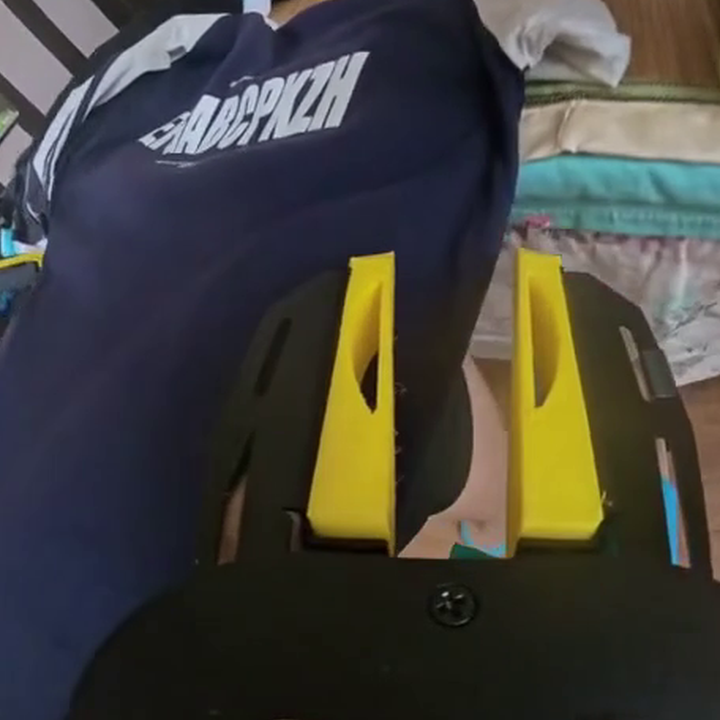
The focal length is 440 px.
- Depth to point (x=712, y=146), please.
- about 5.6 in
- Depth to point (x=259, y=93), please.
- about 13.3 in
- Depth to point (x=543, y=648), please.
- about 1.8 in
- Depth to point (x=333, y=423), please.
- about 3.1 in
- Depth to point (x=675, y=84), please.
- about 6.1 in
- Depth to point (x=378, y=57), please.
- about 10.0 in
